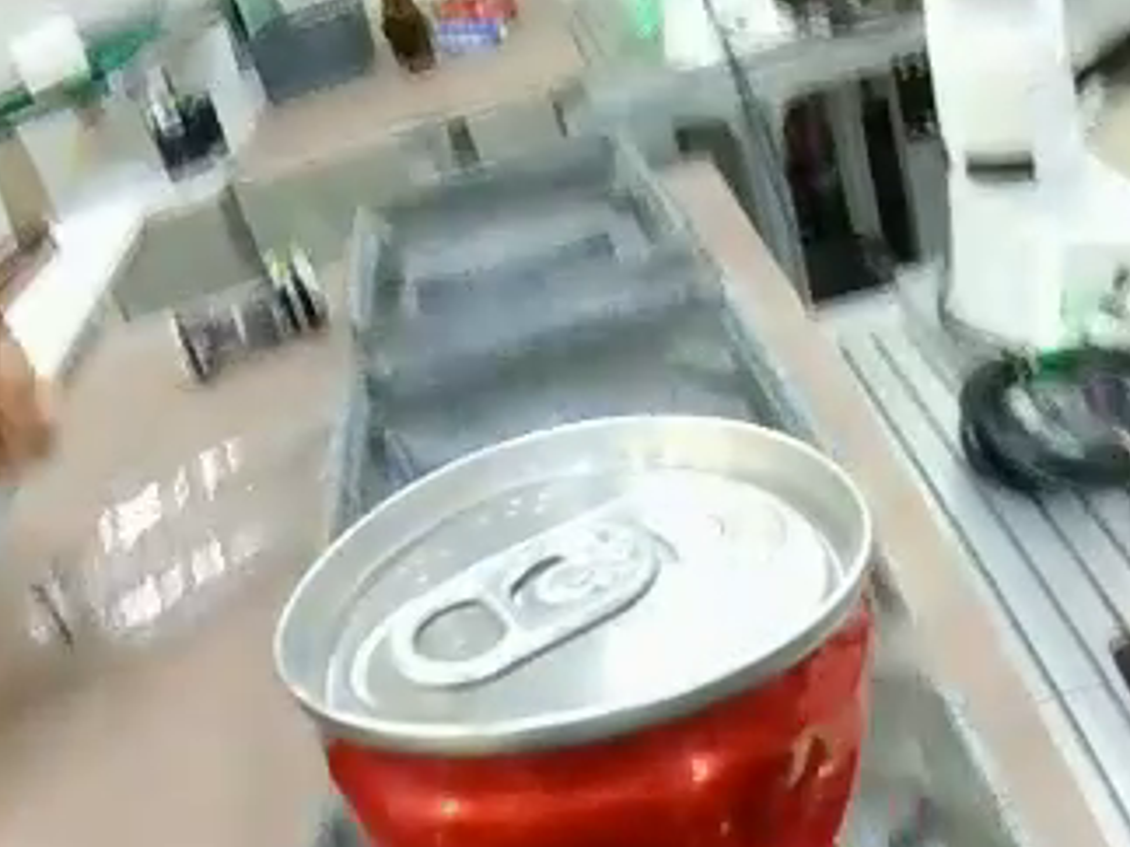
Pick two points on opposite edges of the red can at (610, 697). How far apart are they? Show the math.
Physical span ~ 4.4 cm
Edge pixels: (364, 823), (869, 566)
Apparent span = sqrt((869 - 364)**2 + (823 - 566)**2) = 567 px
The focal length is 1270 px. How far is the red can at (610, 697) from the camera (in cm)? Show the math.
Depth = focal length * physical span / apparent span = 1270 * 4.4 / 567 = 9.9 cm
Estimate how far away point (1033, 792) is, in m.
0.438
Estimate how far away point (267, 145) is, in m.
2.113
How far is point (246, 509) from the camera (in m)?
0.807
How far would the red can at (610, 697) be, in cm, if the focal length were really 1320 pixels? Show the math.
Depth = focal length * physical span / apparent span = 1320 * 4.4 / 567 = 10.2 cm
